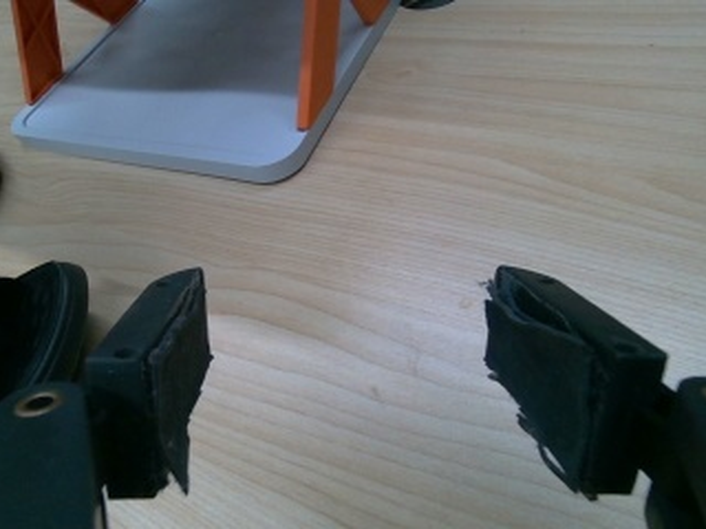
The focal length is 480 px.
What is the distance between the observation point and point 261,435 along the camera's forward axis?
0.184 m

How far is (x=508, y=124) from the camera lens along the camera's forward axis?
0.854 ft

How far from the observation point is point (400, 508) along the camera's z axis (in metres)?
0.163

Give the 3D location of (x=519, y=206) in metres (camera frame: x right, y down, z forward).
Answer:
(0.076, -0.027, 0.228)

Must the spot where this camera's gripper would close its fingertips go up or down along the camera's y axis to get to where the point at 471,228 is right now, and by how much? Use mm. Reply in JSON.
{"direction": "up", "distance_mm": 23}

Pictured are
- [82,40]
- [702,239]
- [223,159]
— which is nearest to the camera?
[702,239]

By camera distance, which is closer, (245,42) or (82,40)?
(245,42)

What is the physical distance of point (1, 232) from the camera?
10.96 inches

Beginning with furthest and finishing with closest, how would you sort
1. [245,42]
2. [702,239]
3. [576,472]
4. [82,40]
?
1. [82,40]
2. [245,42]
3. [702,239]
4. [576,472]

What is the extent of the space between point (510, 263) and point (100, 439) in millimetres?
182

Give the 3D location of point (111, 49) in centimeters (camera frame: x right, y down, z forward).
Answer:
(-19.5, -17.4, 36.8)

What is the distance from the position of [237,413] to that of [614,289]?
157mm

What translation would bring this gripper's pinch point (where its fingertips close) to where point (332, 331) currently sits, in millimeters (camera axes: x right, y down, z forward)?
(-7, 22, 93)

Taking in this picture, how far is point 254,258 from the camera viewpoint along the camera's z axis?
9.26 inches

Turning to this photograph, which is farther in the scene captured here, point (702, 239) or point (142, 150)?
point (142, 150)

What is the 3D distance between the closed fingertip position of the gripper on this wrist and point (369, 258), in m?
0.113

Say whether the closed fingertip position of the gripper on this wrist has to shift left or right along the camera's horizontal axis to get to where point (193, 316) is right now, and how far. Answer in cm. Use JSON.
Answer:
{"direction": "left", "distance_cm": 2.7}

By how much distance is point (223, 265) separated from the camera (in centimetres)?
23.6

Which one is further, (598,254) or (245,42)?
(245,42)

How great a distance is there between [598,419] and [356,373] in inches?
4.95

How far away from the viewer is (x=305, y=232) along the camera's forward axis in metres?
0.239

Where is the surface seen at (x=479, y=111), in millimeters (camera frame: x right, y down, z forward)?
(69, -84, 270)

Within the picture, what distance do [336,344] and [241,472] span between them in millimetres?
62

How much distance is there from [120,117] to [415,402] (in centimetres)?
26.8

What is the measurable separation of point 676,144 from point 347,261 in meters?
0.161

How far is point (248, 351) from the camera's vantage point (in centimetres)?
20.5

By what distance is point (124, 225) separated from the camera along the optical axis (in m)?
0.264
